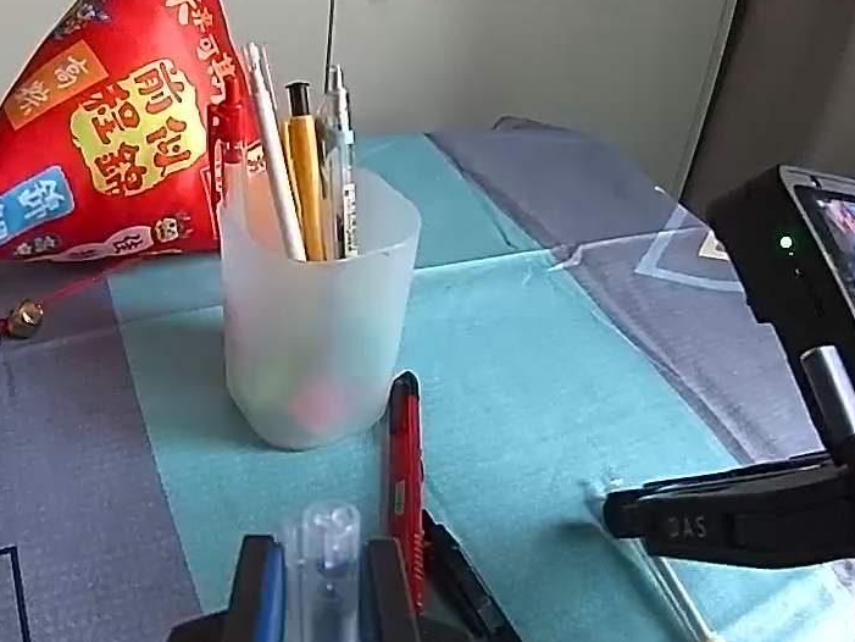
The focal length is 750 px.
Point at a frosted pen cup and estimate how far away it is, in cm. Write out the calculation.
Location: (310, 332)
Edge pixels: (225, 310), (405, 310)
Span in the image = 405 - 225 = 180 px
Real span ≈ 6.7 cm
Depth = focal length * real span / span in the image = 750 * 6.7 / 180 = 27.9 cm
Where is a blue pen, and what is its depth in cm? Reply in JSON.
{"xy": [329, 531], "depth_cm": 11.9}
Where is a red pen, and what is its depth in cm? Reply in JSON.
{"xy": [404, 404], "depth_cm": 31.7}
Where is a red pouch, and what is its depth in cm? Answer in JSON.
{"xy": [99, 156], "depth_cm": 31.6}
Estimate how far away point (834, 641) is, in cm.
24.0
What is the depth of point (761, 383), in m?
0.360
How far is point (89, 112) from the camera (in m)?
0.309
